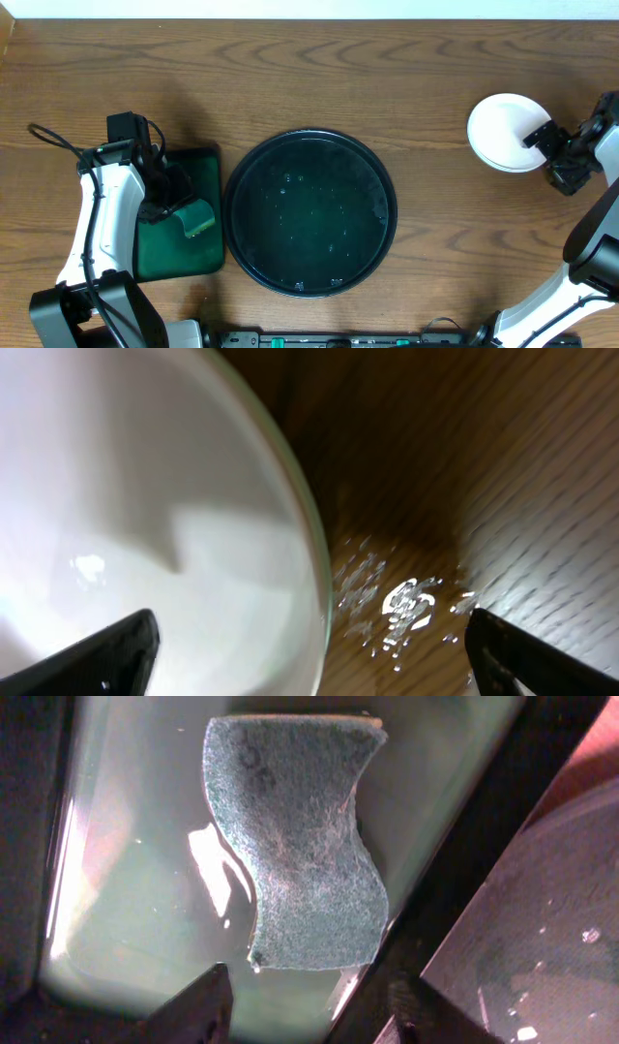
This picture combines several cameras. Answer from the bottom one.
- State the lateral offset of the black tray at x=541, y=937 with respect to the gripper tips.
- Right by 0.150 m.
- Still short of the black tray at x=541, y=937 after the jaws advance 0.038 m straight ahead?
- Yes.
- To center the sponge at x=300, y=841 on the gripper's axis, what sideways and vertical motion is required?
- Left by 0.004 m, up by 0.025 m.
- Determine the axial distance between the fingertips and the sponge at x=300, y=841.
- 0.053 m.
